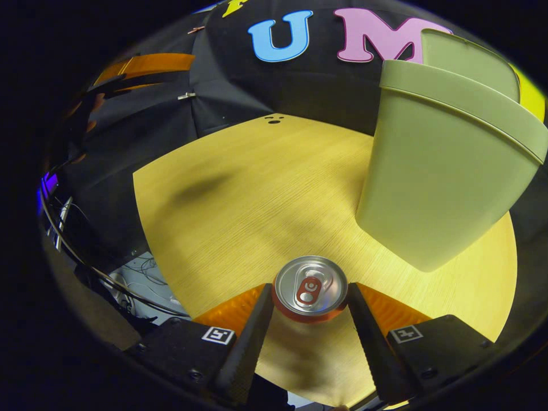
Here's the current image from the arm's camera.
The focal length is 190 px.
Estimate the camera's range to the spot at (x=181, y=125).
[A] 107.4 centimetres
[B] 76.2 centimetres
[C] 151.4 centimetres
[B] 76.2 centimetres
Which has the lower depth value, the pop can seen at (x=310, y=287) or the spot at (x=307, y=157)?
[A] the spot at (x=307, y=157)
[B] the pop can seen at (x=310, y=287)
[B] the pop can seen at (x=310, y=287)
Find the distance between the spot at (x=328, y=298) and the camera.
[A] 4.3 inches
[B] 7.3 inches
[A] 4.3 inches
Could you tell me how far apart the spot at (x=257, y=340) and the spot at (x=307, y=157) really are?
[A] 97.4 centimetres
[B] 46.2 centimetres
[B] 46.2 centimetres
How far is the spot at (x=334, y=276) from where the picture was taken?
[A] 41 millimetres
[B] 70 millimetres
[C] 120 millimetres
[C] 120 millimetres
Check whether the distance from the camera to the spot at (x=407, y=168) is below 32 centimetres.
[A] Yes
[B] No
[A] Yes
